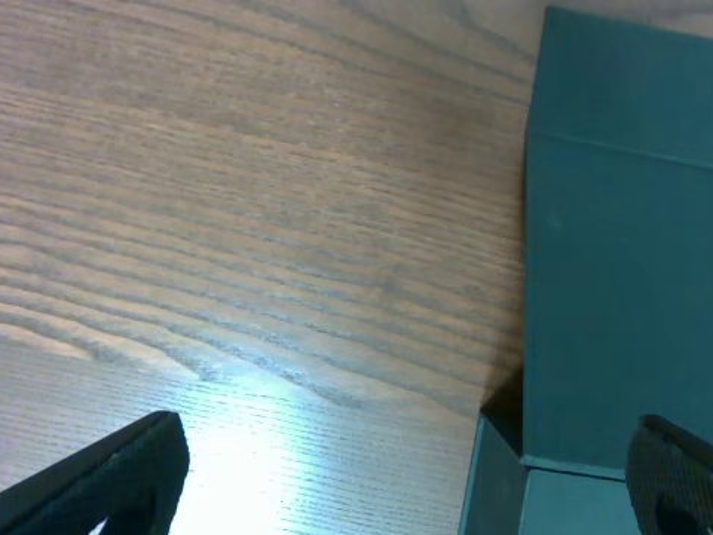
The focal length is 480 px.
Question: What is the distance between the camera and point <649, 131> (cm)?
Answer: 27.1 centimeters

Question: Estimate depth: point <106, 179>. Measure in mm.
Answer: 284 millimeters

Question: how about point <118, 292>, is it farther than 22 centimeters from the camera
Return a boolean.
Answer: True

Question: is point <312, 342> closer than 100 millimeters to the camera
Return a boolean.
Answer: False

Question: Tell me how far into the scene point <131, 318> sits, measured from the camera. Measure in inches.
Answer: 11.1 inches

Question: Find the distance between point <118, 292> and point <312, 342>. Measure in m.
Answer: 0.112 meters

